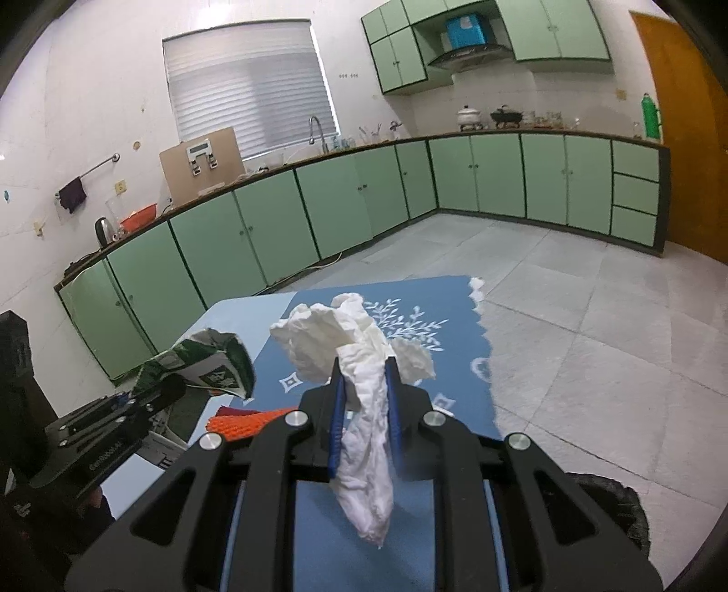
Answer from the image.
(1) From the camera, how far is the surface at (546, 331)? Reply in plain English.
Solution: Roughly 0.95 m.
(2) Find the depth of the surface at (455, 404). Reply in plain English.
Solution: Around 0.25 m.
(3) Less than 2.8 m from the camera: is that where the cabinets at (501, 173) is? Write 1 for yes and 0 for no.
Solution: 1
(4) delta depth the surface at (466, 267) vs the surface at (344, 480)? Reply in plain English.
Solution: The gap is 1.46 m.
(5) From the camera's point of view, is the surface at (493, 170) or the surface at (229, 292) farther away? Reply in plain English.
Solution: I think the surface at (493, 170).
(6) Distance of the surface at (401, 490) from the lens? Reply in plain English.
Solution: It's about 0.19 m away.
